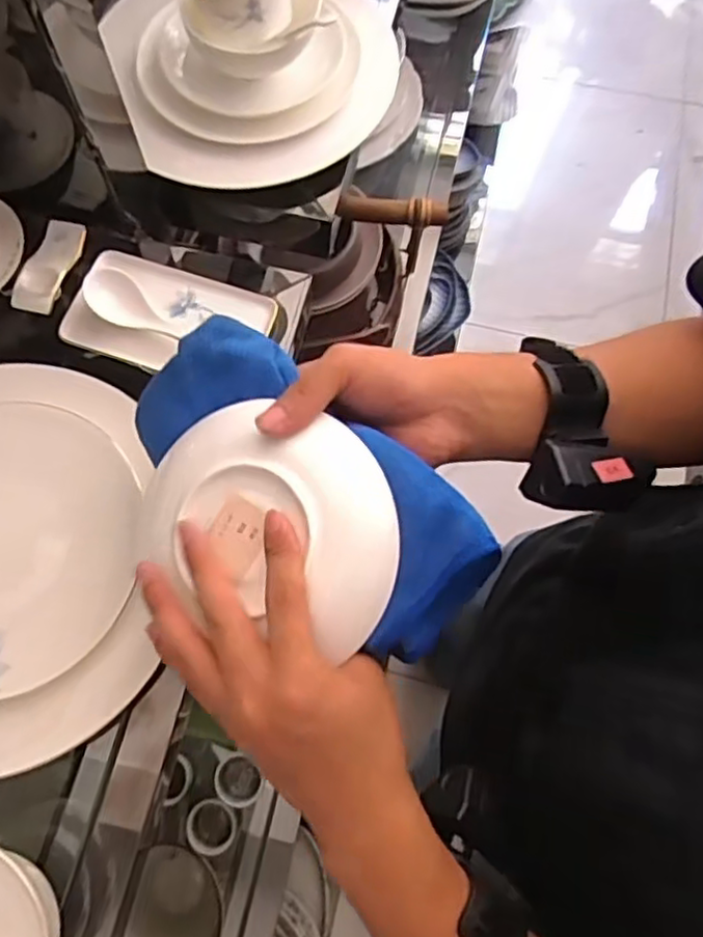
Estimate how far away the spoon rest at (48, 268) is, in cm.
54.5
